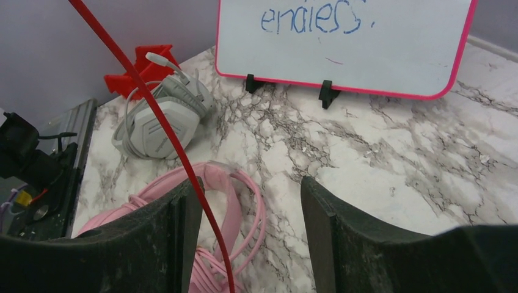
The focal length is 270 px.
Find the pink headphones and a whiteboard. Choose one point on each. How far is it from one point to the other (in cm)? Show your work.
Pink headphones: pixel (214, 172), depth ≈ 35.6 cm
Whiteboard: pixel (380, 46), depth ≈ 35.0 cm
Difference in the image plane ≈ 27.8 cm
Depth difference = 35.6 - 35.0 = 0.6 cm
Straight-line distance = sqrt(difference in the image plane^2 + depth difference^2) = sqrt(27.8^2 + 0.6^2) = 27.8 cm
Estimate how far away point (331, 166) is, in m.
0.346
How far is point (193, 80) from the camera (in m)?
0.432
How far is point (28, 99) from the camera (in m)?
0.698
